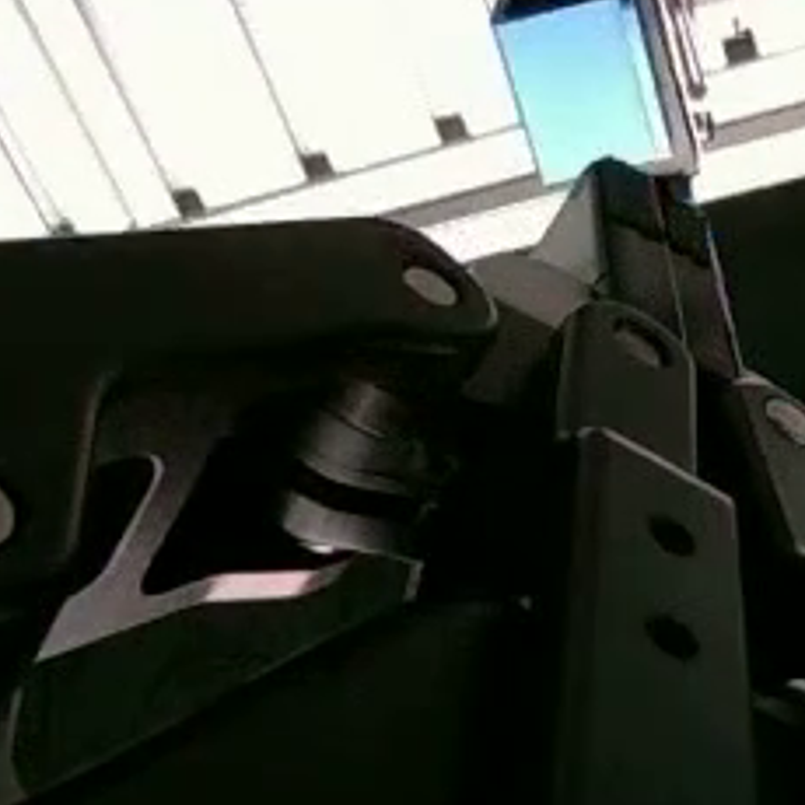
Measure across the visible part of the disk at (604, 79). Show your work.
Real size ~ 2.1 cm
Endpoints: (515, 103), (654, 67)
Apparent size = sqrt((654 - 515)**2 + (103 - 67)**2) = 144 px
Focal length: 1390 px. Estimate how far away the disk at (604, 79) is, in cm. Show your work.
Depth = focal length * real size / apparent size = 1390 * 2.1 / 144 = 20.3 cm
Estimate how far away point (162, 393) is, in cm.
9.3
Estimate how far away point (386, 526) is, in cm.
11.2
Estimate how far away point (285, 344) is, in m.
0.10
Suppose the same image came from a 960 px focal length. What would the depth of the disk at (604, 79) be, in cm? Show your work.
Depth = focal length * real size / apparent size = 960 * 2.1 / 144 = 14.0 cm
